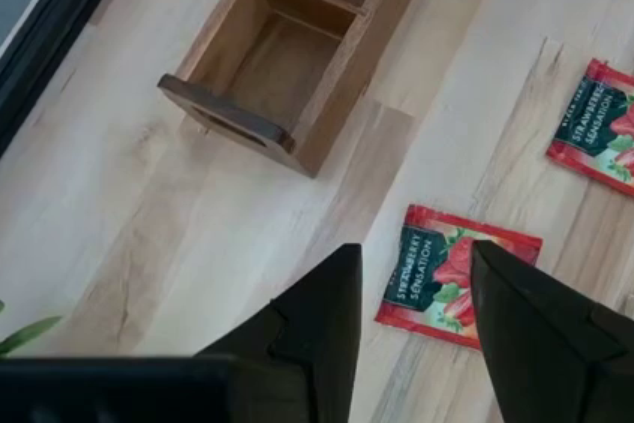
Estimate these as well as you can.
1. Say how far the tool tip is from the red strawberry sachet at <454, 275>.
[A] 3.6 in [B] 9.9 in [C] 2.2 in [D] 6.0 in
D
